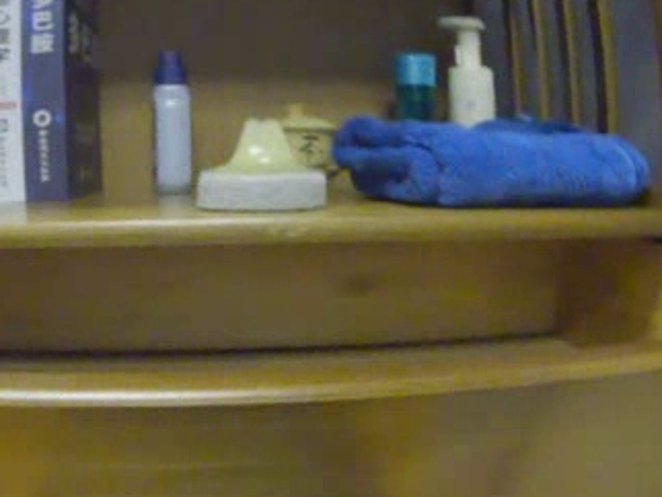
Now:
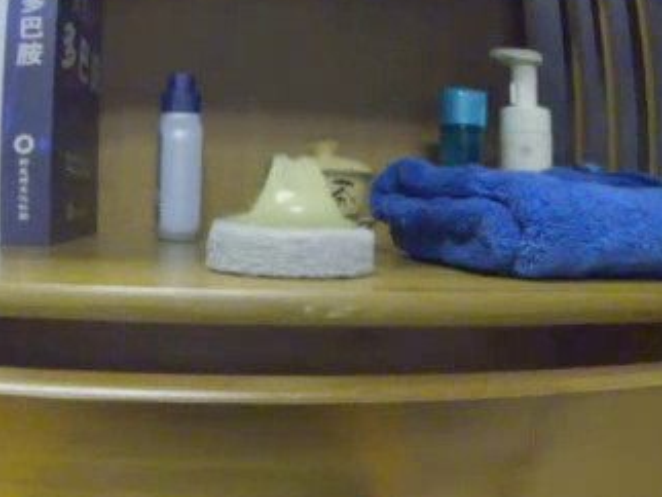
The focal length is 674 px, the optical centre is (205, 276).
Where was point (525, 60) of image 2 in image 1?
[468, 26]
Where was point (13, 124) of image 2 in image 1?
[32, 102]
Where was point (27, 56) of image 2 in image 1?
[40, 45]
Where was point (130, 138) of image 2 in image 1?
[128, 108]
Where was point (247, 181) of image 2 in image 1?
[227, 139]
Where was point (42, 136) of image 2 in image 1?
[57, 111]
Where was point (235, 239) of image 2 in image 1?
[216, 184]
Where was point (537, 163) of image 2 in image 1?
[480, 115]
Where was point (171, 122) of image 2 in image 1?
[163, 93]
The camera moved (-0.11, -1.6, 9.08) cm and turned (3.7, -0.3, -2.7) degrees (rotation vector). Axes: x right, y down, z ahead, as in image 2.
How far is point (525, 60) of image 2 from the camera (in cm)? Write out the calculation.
Match in image 1: (468, 26)
Lens distortion: too large to triangulate
Depth ~ 48.0 cm
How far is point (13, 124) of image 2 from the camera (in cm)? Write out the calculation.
Match in image 1: (32, 102)
Lens distortion: too large to triangulate
Depth ~ 40.5 cm
